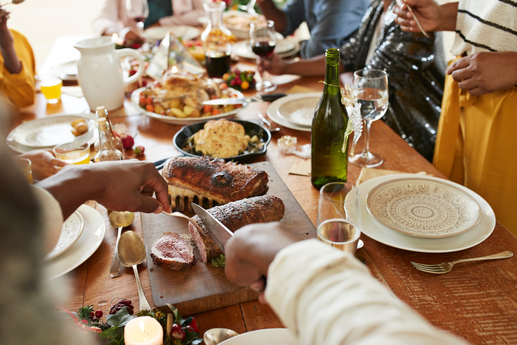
**Question:** Determine the distance from the green glass wine bottle located at (x=329, y=128) to the patterned white plate located at (x=423, y=207). Reply in plain English.
**Answer:** It comes to 0.255m.

**Question:** Of point (x=182, y=243) and the green glass wine bottle located at (x=329, y=128), which one is farther from the camera? Reply in plain English.
**Answer:** The more distant is the green glass wine bottle located at (x=329, y=128).

**Question:** Depth estimate for the silver fork located at (x=449, y=265), please. Reply in plain English.
**Answer:** 0.939m or so.

**Question:** What's the distance to the white dinner plate located at (x=422, y=242) from the camera position? Reply in plain English.
**Answer:** 0.979m or so.

**Question:** Going by depth from the camera, is point (x=317, y=282) the nearer one relative to point (x=109, y=257)? Answer yes or no.
**Answer:** Yes

**Question:** Work out how far the patterned white plate located at (x=423, y=207) is from the camera's viewpoint. Reply in plain English.
**Answer:** It's about 1.073m away.

**Question:** Distance of the silver fork located at (x=449, y=265) relative to the white dinner plate located at (x=422, y=242)? Reply in plain English.
**Answer:** Around 0.063m, point to point.

**Question:** Now find how far point (x=317, y=282) is from point (x=109, y=257). Reply in plain English.
**Answer:** roughly 0.527m

